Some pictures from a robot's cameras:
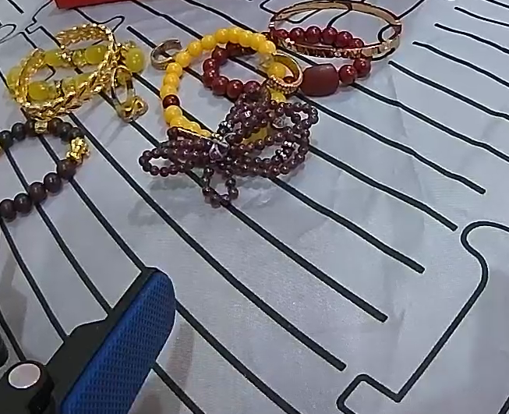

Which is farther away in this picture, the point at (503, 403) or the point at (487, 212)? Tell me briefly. The point at (487, 212) is farther.
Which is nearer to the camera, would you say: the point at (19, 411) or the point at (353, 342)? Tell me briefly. the point at (19, 411)
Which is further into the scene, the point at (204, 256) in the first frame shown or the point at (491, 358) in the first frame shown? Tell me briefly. The point at (204, 256) in the first frame shown.
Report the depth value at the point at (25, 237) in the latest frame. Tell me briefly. I'd estimate 18.0 cm.
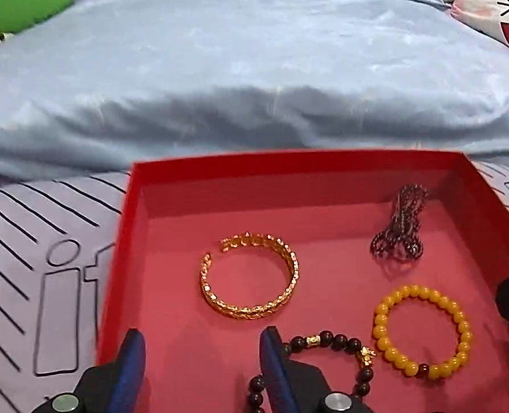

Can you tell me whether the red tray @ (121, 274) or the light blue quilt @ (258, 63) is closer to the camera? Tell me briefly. The red tray.
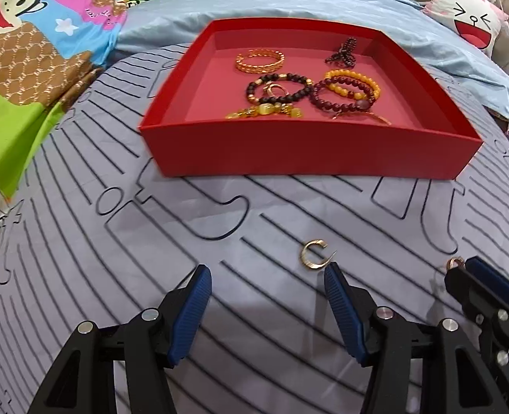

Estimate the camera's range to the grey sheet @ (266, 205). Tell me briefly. Its depth is about 15.1 cm.
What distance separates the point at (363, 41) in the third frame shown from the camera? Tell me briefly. Roughly 25.4 cm.
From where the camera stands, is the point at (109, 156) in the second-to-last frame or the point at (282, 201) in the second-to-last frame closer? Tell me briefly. the point at (282, 201) in the second-to-last frame
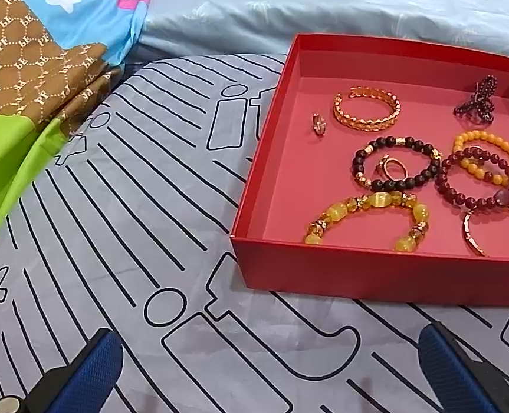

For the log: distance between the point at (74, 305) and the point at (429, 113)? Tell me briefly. Around 31.9 cm.
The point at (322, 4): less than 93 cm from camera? Yes
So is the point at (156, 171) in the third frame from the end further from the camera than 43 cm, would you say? No
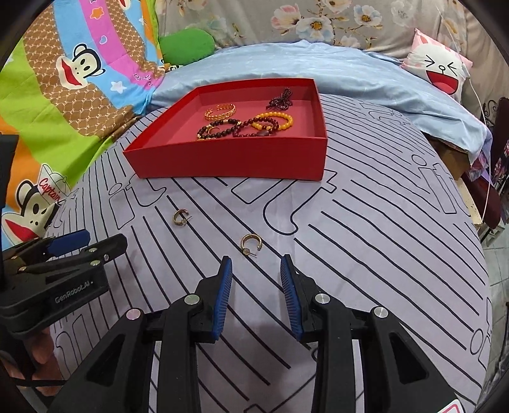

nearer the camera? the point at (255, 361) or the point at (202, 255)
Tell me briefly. the point at (255, 361)
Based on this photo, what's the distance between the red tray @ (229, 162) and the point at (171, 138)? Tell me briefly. I get 17.6 cm.
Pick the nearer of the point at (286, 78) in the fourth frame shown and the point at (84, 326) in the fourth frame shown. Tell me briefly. It's the point at (84, 326) in the fourth frame shown.
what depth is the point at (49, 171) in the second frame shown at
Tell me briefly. It's 32.1 cm away.
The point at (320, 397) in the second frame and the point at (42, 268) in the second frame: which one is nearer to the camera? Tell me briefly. That would be the point at (320, 397) in the second frame.
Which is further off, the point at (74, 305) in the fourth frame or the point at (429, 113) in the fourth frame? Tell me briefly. Probably the point at (429, 113) in the fourth frame.
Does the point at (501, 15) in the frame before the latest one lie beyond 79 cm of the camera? No
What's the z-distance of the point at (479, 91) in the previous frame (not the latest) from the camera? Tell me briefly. Close to 28.4 cm.
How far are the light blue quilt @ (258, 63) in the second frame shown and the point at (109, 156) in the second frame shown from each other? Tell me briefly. About 19.0 cm.
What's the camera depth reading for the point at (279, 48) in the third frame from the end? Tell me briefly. I'd estimate 27.7 cm.
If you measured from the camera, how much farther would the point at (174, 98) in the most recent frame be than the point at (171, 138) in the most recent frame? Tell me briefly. Just about 17.6 cm.
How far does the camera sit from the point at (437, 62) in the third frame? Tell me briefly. Around 33.6 cm.
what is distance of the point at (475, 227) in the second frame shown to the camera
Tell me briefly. 22.2 cm from the camera.
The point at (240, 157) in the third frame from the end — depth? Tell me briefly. Maybe 14.5 cm.
